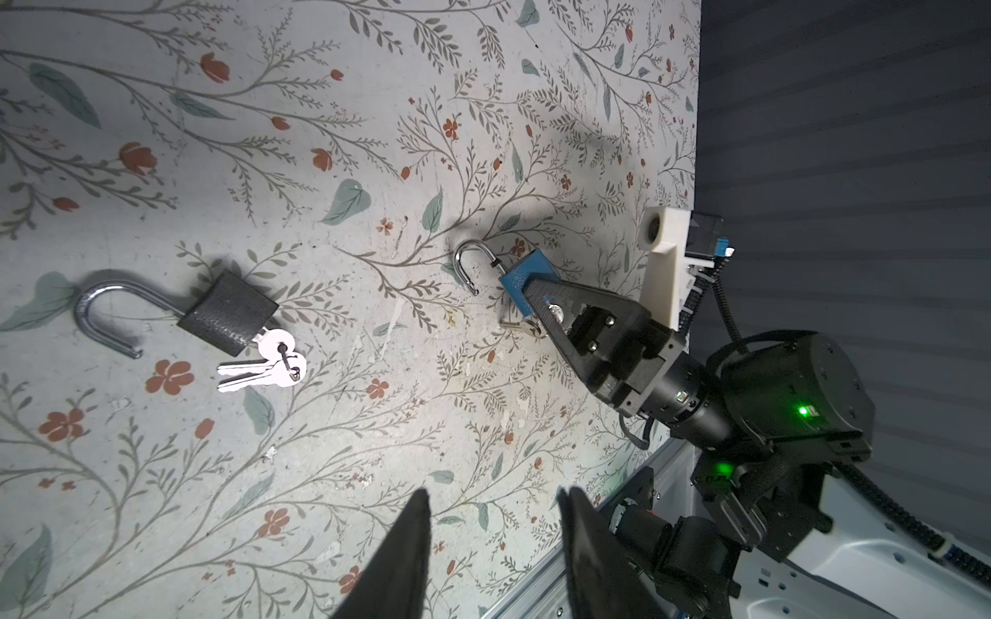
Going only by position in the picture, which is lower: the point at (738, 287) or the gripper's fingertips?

the gripper's fingertips

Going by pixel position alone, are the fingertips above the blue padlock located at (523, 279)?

no

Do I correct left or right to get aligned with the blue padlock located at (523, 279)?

right

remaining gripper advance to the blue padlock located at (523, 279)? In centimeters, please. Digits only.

19.4

